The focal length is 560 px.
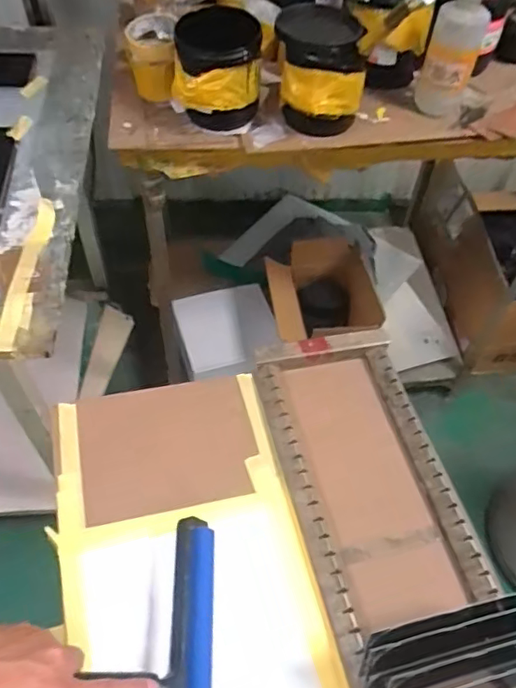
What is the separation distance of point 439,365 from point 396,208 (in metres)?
0.919

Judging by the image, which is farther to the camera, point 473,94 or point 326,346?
point 473,94

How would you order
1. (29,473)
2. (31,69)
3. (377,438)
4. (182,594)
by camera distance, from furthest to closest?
(29,473)
(31,69)
(377,438)
(182,594)

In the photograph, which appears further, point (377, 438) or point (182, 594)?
point (377, 438)

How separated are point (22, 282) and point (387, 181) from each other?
170.2 cm

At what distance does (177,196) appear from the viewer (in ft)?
6.741

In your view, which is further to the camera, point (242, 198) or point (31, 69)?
point (242, 198)

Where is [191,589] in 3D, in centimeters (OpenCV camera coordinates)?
(-6.4, 23.7, 51.6)

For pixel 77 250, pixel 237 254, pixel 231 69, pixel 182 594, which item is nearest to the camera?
pixel 182 594

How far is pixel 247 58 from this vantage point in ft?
2.748

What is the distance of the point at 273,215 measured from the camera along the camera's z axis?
6.314 feet

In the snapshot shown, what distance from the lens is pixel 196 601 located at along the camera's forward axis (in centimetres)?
50.9

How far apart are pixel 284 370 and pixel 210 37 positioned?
49.6 centimetres

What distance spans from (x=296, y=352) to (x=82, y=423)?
0.907 ft

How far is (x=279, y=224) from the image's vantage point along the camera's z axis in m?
1.858

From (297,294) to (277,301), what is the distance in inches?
2.88

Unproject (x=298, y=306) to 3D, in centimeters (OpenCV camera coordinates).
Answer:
(11.2, -9.8, 154.6)

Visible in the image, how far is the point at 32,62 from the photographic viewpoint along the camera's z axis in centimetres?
96.5

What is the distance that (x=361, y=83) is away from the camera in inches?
34.43

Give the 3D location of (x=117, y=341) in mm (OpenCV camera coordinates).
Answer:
(-398, -3, 1587)

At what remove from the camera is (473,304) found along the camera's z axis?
1705mm

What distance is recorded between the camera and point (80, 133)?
2.799 feet

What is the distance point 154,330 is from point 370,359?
1.252m
